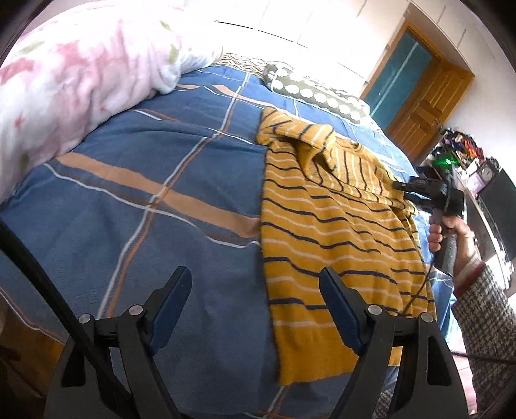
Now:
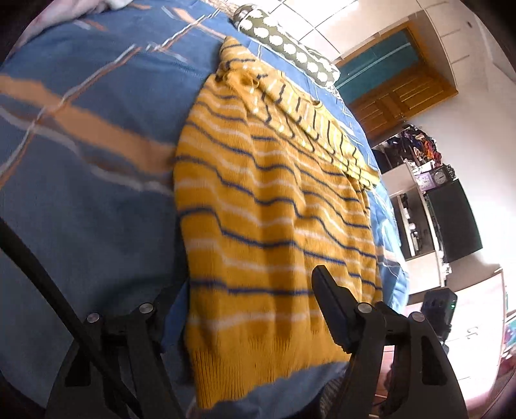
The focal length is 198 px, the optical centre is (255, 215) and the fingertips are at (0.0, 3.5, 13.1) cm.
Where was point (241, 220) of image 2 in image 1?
[310, 261]
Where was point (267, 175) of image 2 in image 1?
[327, 225]
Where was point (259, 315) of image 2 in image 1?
[328, 324]
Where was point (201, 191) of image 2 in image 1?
[279, 246]
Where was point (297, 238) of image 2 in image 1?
[353, 268]
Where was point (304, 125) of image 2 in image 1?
[350, 176]
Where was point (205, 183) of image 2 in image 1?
[282, 241]
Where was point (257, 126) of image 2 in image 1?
[314, 188]
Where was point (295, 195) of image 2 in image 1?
[351, 237]
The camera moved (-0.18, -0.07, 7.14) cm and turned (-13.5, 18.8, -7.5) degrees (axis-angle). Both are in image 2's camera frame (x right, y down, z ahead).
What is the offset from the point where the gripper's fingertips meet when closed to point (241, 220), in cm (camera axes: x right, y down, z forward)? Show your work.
In image 1: (310, 261)
Lens distortion: small
With the camera's turn undone = (310, 261) rotated by (13.5, -18.8, 7.5) degrees = (240, 215)
Parallax in y = 215 - 220 = -5 px, too small to triangulate
Depth ≈ 15.1 cm
Right of the camera = (x - centre x) × depth / focal length = (241 - 255) × 15.1 / 198 = -1.1 cm
Down from the camera = (y - centre y) × depth / focal length = (220 - 215) × 15.1 / 198 = 0.4 cm
From the fingertips = (right, down, depth) - fingertips = (-1.1, 0.4, 15.1) - (0.0, 3.5, 13.1) = (-1.1, -3.1, 2.0) cm
Between the fingers? no
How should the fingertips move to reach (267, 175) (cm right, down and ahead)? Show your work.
In image 1: (327, 225)
Lens distortion: small
With the camera's turn undone = (327, 225) rotated by (13.5, -18.8, 7.5) degrees = (261, 183)
Parallax in y = 183 - 175 = 8 px, too small to triangulate
Depth ≈ 18.6 cm
Right of the camera = (x - centre x) × depth / focal length = (267 - 255) × 18.6 / 198 = 1.1 cm
Down from the camera = (y - centre y) × depth / focal length = (175 - 215) × 18.6 / 198 = -3.8 cm
From the fingertips = (right, down, depth) - fingertips = (1.1, -3.8, 18.6) - (0.0, 3.5, 13.1) = (1.1, -7.3, 5.5) cm
Between the fingers? no
